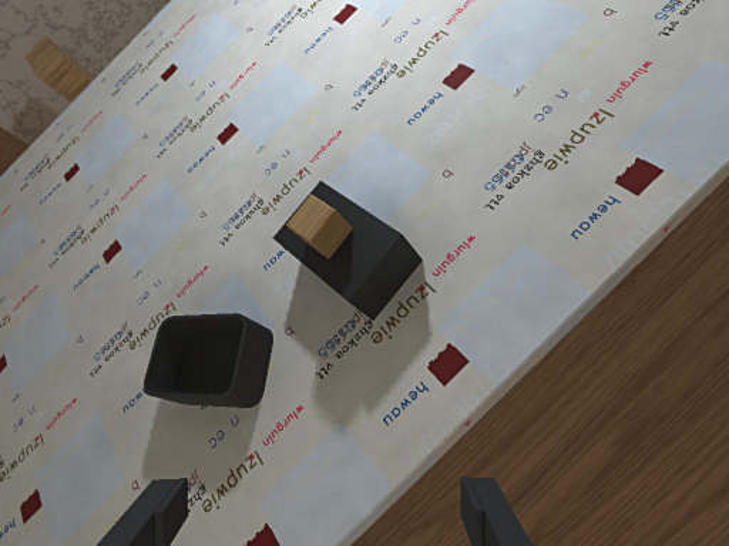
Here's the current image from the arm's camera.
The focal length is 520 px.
How far do the fingertips need to slide left or right to match up with the cube @ (319, 226)? (in centimeters) Tell me briefly.
Answer:
2.7 centimetres left, approximately.
Should the TCP slide left or right to align with the box @ (359, 256)? Tell me briefly.
Answer:
right
To get my fingers lined up with pixel (370, 225), which way and how far do I move sideways? (in centimeters) Tell me briefly.
Answer:
2.1 centimetres right, approximately.
How far does pixel (286, 469) sit from the gripper fingertips? (in centimeters) Tell me briefly.
Answer:
roughly 38.4 centimetres
how far left or right do the fingers have to go to be in line with pixel (245, 337)
(in centimeters) Tell me briefly.
Answer:
Approximately 10.7 centimetres left.
wrist view, how much up or down to line the jaws with the box @ (359, 256)? (in centimeters) Answer in a sentence.
Answer:
Nudge it 5.8 centimetres up.
